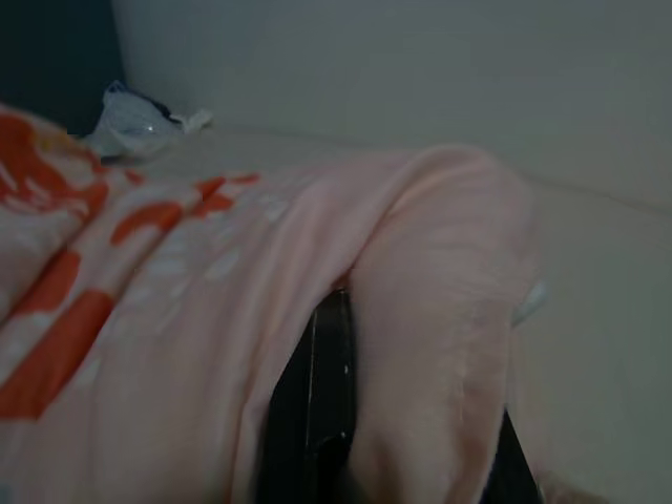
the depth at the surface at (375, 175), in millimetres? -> 126
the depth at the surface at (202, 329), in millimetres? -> 95
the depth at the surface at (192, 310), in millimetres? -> 105
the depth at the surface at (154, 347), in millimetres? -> 97
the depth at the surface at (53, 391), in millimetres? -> 111
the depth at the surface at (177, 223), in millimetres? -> 191
